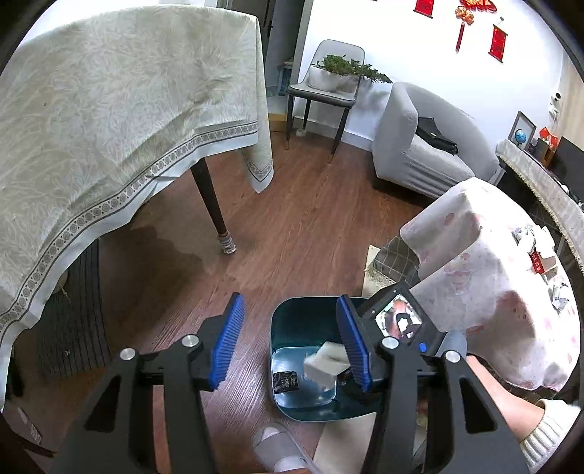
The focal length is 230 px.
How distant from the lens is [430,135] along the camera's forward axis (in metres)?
1.01

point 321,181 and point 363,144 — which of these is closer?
point 321,181

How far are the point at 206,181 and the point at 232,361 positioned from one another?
48.8 centimetres

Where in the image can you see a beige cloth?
(109, 120)

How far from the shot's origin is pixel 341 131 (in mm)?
1199

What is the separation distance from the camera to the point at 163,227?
0.81 m

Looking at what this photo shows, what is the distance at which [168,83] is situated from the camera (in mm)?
210

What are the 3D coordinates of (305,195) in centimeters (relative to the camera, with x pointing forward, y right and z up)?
(107.5, 7.2, 22.8)

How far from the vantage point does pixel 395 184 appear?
4.328ft

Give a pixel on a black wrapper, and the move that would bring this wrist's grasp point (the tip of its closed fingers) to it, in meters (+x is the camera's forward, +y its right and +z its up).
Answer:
(285, 381), offset (0.365, -0.011, -0.323)

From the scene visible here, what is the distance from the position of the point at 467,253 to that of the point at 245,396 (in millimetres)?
583

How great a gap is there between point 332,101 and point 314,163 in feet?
1.34

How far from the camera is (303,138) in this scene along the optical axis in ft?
5.16

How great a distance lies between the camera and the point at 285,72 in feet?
8.67

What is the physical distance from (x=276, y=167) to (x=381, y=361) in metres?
1.25

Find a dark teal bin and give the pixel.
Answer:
(282, 321)

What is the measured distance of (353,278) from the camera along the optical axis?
78.6 cm

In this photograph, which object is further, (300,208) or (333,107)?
(333,107)

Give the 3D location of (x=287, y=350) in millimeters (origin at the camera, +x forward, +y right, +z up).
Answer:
(577, -10, -305)

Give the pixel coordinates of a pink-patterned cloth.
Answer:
(484,277)

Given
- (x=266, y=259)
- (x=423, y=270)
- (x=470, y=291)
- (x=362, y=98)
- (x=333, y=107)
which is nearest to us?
(x=470, y=291)
